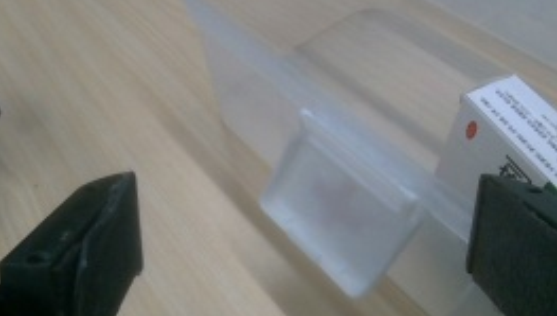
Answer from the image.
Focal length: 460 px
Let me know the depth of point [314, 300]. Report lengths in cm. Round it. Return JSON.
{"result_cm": 25}
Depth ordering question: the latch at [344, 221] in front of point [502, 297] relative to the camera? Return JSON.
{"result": false}
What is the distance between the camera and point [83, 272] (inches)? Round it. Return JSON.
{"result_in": 3}
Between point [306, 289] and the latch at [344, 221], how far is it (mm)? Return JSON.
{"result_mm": 72}
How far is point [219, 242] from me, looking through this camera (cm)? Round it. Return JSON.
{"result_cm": 27}
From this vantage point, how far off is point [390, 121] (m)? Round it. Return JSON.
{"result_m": 0.32}
